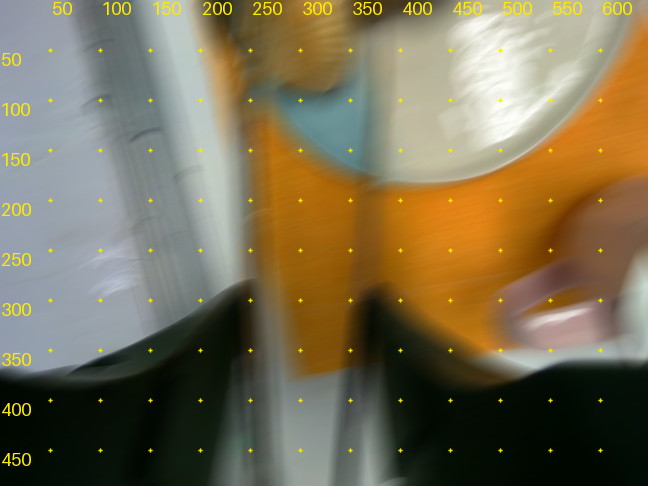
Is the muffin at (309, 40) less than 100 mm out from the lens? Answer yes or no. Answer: No
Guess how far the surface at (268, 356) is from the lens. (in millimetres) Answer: Close to 282 mm.
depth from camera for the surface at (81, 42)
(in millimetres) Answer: I'd say 282 mm.
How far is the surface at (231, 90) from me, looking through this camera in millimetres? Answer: About 253 mm.
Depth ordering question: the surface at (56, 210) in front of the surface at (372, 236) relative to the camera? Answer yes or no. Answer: No
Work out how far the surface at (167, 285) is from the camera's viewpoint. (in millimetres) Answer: Its depth is about 301 mm.
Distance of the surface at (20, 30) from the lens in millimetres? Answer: Its depth is about 295 mm.
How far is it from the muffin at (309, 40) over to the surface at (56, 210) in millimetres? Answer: I'd say 251 mm.
